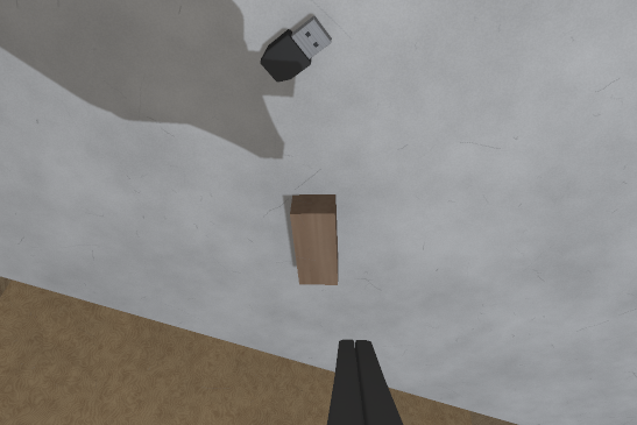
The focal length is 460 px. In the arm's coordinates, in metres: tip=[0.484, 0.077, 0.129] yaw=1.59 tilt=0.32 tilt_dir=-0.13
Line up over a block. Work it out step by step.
Block: at (315, 238)
Going straight down, the gripper lands at: (354, 151)
Error right in the image ≈ -0.018 m
Error up in the image ≈ -0.049 m
Image right, in the arm's axes = (cos(yaw), sin(yaw)) = (cos(1.59), sin(1.59)) = (-0.019, 1.000)
Image up, in the arm's axes = (-sin(yaw), cos(yaw)) = (-1.000, -0.019)
Move = error right * image right + error up * image up = -0.018 * (-0.019, 1.000) + (-0.049) * (-1.000, -0.019) = (0.049, -0.017) m
Target = tip + move = (0.484, 0.077) + (0.049, -0.017) = (0.533, 0.060) m
Distance to move = sqrt(0.049^2 + (-0.017)^2) = 0.052 m
Lined up already (within 0.02 m)? 0.052 >= 0.02, so no
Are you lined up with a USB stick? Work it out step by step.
USB stick: at (295, 50)
Going straight down, the gripper lands at: (354, 151)
Error right in the image ≈ -0.030 m
Error up in the image ≈ 0.054 m
Image right, in the arm's axes = (cos(yaw), sin(yaw)) = (cos(1.59), sin(1.59)) = (-0.019, 1.000)
Image up, in the arm's axes = (-sin(yaw), cos(yaw)) = (-1.000, -0.019)
Move = error right * image right + error up * image up = -0.030 * (-0.019, 1.000) + 0.054 * (-1.000, -0.019) = (-0.053, -0.031) m
Target = tip + move = (0.484, 0.077) + (-0.053, -0.031) = (0.431, 0.046) m
Distance to move = sqrt((-0.053)^2 + (-0.031)^2) = 0.061 m
Lined up (within 0.02 m)? 0.061 >= 0.02, so no
